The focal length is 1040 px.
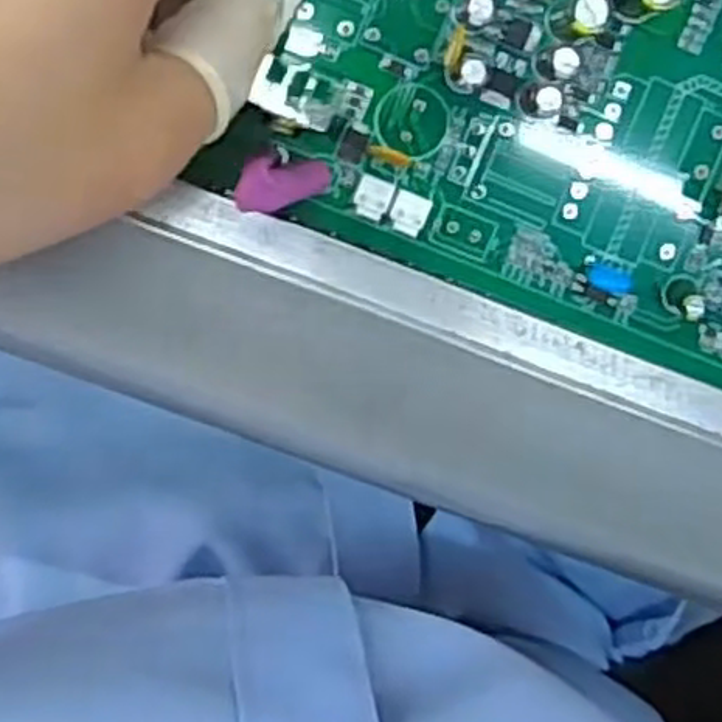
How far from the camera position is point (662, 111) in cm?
23.0

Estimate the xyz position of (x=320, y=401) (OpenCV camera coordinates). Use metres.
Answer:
(-0.008, 0.007, 0.234)

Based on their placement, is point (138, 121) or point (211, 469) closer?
point (138, 121)

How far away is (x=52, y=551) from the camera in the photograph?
345mm

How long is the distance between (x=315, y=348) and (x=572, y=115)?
0.078 metres

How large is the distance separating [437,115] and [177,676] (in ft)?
0.422

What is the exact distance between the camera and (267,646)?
0.783ft

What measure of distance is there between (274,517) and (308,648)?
10.3cm

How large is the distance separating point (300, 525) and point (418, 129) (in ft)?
0.501

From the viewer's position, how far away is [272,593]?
254 mm

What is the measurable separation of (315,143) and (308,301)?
0.116 feet

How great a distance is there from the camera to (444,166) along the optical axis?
0.232m

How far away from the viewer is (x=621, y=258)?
237 millimetres

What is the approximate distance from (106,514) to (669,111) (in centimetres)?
21.5

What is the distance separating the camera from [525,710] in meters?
0.242

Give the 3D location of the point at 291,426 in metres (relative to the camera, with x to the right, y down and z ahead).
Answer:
(-0.015, 0.013, 0.235)

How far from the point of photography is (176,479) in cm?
34.4

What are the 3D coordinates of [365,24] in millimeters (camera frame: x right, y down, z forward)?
(1, -75, 223)

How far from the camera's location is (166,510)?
34.1 cm

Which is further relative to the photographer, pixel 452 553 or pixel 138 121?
pixel 452 553
